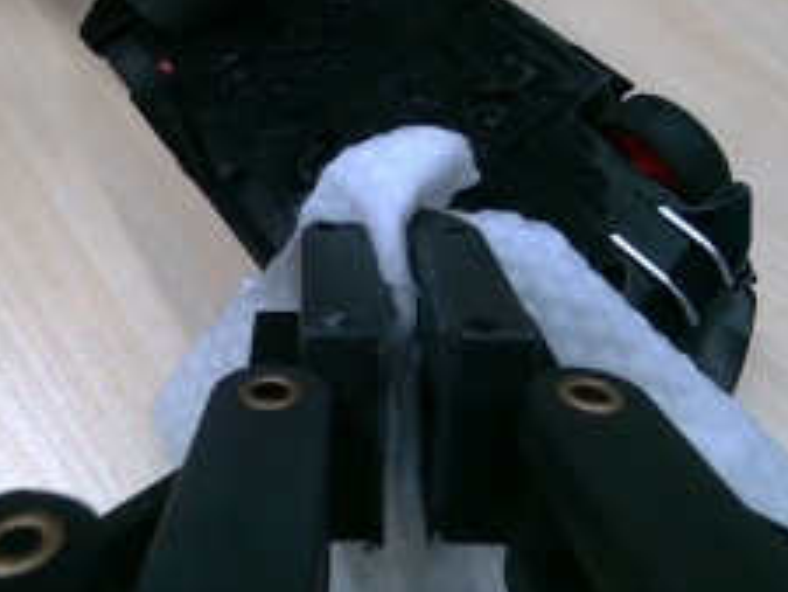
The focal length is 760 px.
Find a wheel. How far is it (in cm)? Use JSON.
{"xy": [663, 145], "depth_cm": 10.0}
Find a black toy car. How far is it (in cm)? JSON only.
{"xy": [390, 57], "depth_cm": 14.1}
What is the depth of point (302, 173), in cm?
13.1
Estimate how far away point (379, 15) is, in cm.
14.8
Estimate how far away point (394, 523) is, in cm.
8.4
